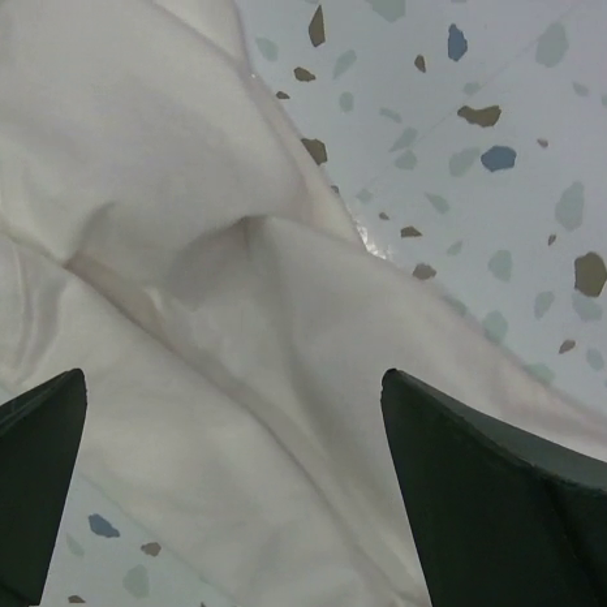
tool tip to the taut white cloth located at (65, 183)	12 centimeters
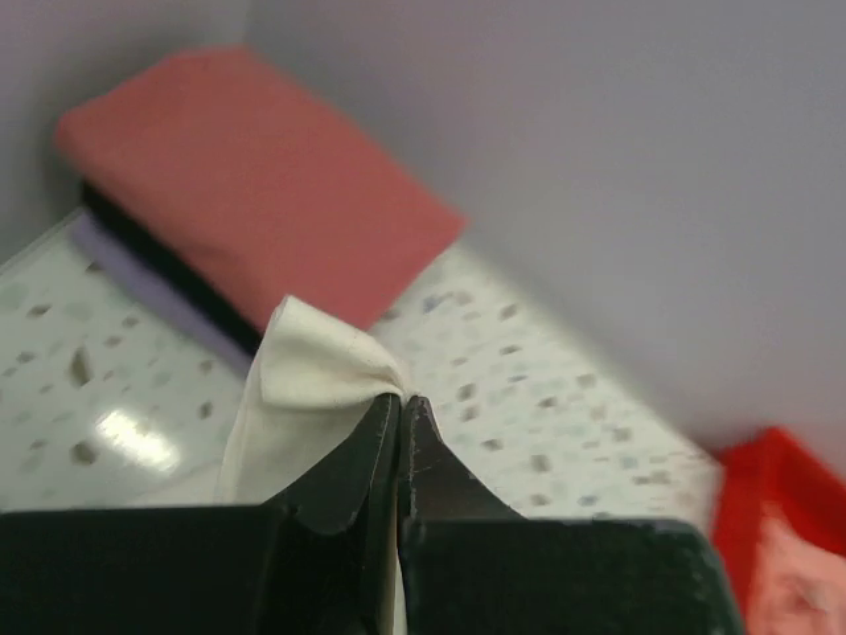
tool tip to the fabric located at (262, 188)	33 centimeters
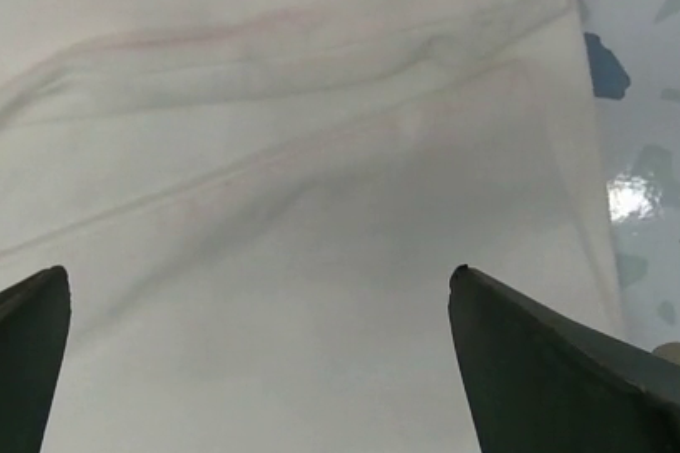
tool tip to the taut white cloth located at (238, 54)	9 centimeters
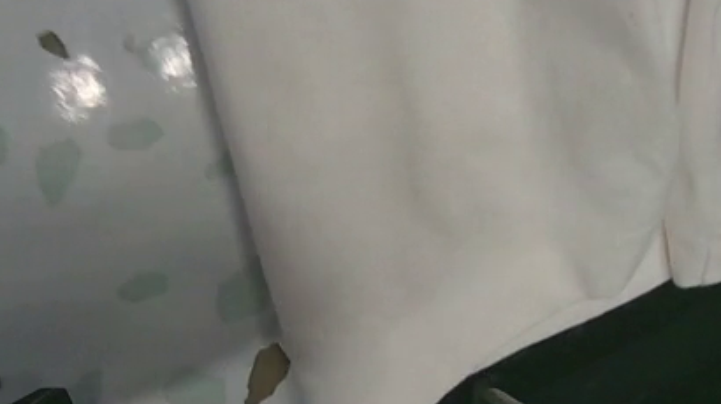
tool tip to the taut white cloth located at (503, 81)	10 centimeters
